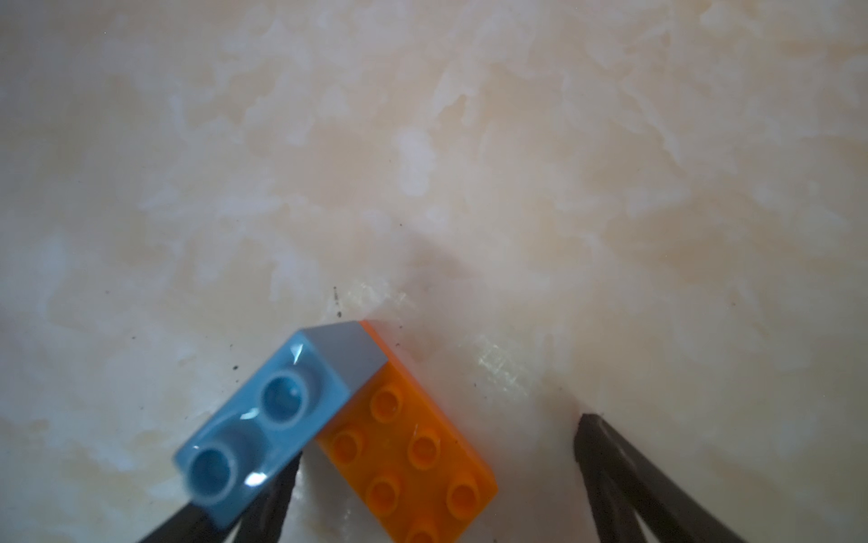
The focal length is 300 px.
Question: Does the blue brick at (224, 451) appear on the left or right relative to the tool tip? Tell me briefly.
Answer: Left.

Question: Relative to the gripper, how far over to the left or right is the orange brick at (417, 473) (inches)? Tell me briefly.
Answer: I'd say 0.2 inches left.

